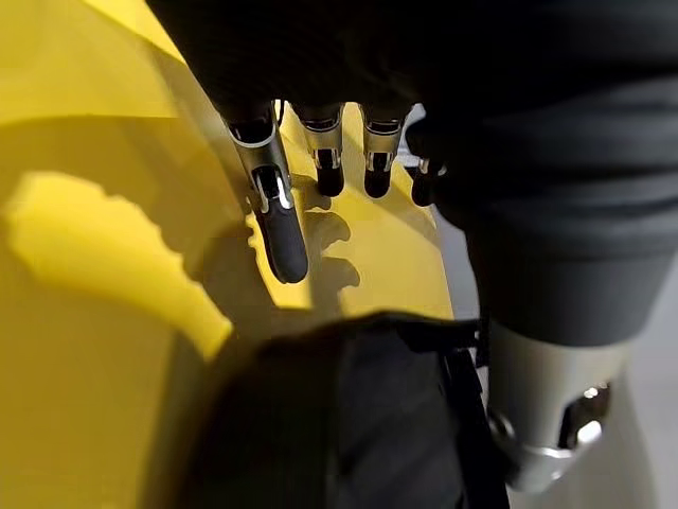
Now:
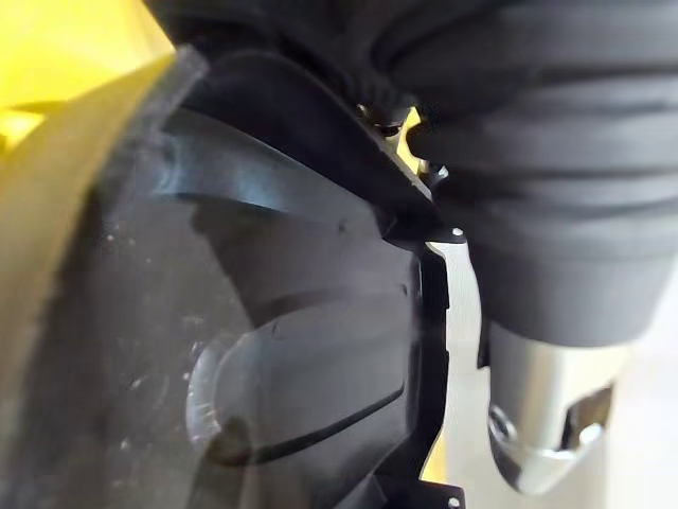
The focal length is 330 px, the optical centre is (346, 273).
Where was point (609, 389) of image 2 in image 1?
on the gripper
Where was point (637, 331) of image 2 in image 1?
on the gripper
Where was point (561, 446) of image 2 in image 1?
on the gripper
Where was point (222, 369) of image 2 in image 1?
out of view
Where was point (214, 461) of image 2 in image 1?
out of view
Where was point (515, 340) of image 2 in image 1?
on the gripper
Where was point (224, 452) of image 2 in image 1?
out of view
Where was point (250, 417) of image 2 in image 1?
out of view
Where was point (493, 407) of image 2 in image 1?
on the gripper
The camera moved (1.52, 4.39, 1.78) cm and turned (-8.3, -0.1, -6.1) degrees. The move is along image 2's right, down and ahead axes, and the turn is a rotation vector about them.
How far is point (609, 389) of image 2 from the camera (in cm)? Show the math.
Same point in image 1: it moves with the camera, so can't triangulate
Depth: about 8.1 cm
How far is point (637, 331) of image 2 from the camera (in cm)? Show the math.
Same point in image 1: it moves with the camera, so can't triangulate
Depth: about 7.2 cm
